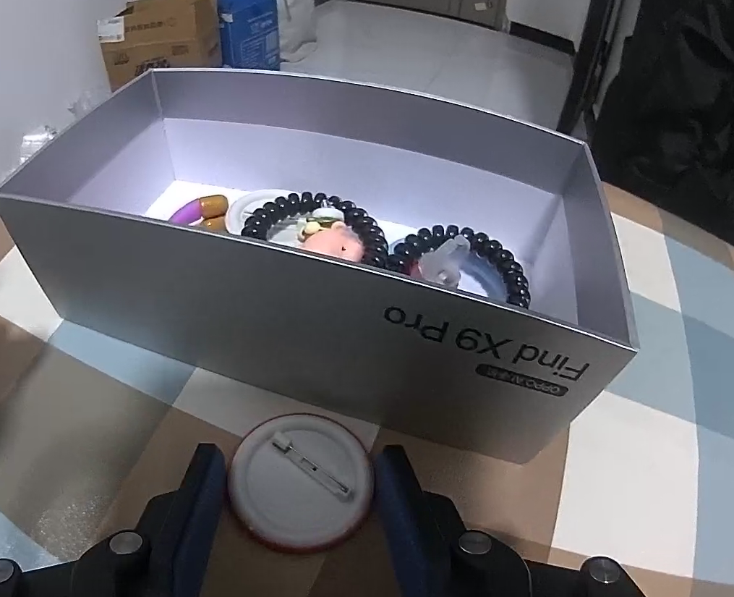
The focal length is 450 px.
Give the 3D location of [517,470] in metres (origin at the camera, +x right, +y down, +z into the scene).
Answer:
(0.048, 0.052, 0.126)

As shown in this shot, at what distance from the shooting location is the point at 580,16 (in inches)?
68.31

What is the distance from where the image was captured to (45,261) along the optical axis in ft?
0.384

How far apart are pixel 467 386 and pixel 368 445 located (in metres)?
0.040

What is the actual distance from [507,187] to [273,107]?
9.7 cm

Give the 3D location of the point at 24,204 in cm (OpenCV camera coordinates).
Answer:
(-9.6, -3.0, 9.8)

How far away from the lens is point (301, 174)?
0.606 ft

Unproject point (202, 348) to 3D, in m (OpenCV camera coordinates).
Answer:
(-0.050, 0.015, 0.128)

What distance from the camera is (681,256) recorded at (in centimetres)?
21.0

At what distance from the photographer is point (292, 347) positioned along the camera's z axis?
0.113 metres

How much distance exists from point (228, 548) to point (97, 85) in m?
1.204

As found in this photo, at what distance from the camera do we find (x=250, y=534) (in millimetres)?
105

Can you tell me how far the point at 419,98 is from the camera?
15.1 cm

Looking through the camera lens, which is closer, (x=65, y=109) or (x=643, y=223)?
(x=643, y=223)

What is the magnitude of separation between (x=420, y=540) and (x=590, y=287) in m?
0.082

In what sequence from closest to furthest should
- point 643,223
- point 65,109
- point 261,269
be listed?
point 261,269 → point 643,223 → point 65,109

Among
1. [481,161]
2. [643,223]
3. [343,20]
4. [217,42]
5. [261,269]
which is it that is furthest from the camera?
[343,20]

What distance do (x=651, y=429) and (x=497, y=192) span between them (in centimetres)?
10.9

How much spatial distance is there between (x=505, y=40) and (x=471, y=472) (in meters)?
2.287

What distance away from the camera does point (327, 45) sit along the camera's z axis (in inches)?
59.38

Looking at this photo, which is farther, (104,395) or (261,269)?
(104,395)

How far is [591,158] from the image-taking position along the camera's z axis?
137 mm

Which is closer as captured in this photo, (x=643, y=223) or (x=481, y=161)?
(x=481, y=161)
